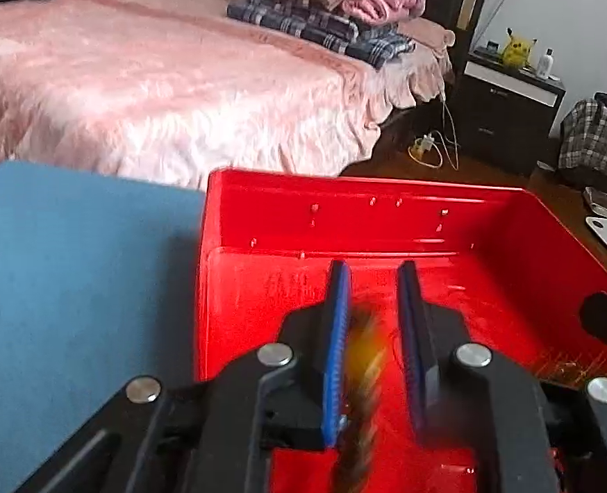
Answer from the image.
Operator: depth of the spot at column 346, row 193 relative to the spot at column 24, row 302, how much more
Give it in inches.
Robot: 2.4 inches.
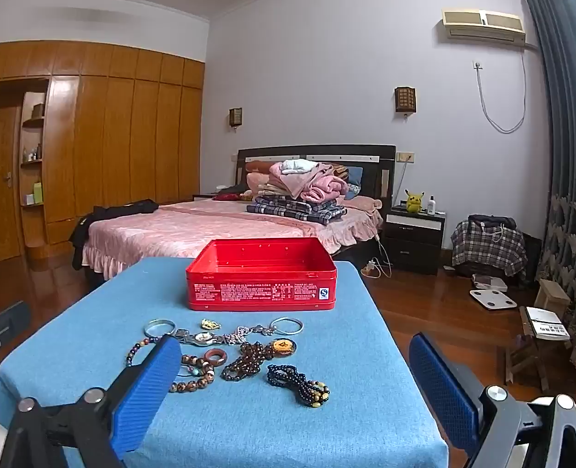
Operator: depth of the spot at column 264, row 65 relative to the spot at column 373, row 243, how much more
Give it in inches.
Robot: 35.5 inches.
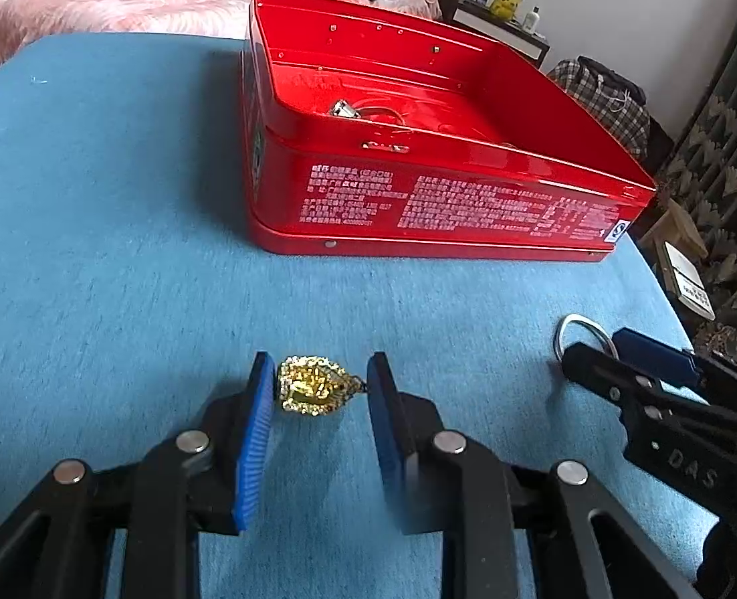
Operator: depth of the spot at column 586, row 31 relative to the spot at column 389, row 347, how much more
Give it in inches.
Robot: 59.8 inches.
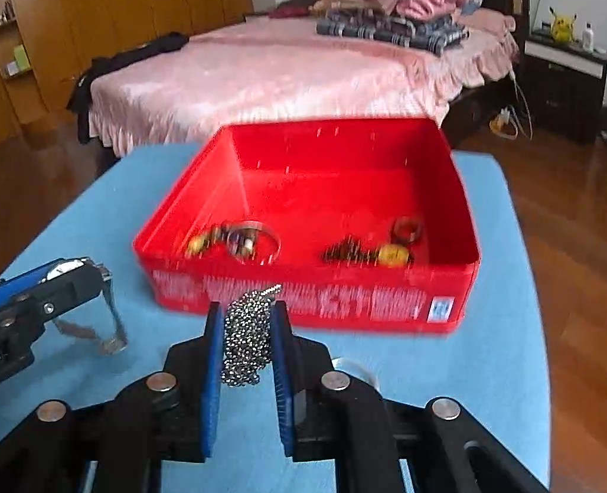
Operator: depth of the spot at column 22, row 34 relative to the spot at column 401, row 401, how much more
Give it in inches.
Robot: 65.5 inches.
